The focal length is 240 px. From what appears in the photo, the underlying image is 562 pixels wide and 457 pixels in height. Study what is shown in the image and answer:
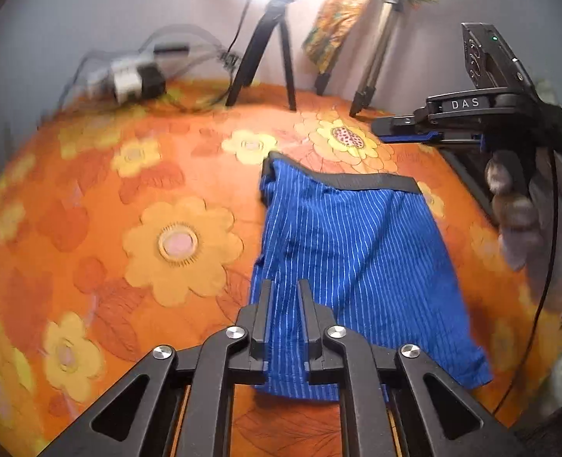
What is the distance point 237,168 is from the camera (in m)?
0.25

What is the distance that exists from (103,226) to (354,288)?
0.23m

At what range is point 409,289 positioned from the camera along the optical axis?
18.2 centimetres

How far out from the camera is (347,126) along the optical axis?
0.37 m

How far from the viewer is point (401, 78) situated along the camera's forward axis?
409 millimetres

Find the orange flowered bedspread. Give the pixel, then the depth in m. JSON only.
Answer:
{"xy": [96, 199], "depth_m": 0.192}

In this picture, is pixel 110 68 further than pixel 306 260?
Yes

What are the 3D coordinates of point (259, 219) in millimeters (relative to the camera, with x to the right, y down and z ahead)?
(-19, -8, 215)

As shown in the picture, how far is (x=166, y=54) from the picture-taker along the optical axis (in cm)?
31.4

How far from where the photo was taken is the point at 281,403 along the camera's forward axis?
127 mm

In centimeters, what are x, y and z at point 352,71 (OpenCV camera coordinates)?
(14.9, -33.0, 40.5)

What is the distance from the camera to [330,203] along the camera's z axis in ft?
0.71

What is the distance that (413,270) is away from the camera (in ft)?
0.64

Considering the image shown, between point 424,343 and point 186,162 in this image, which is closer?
point 424,343

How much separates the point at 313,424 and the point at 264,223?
0.17 m

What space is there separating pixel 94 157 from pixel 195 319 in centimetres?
25.0

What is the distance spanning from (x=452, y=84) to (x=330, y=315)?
2.108 ft

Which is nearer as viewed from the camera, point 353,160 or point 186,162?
point 186,162
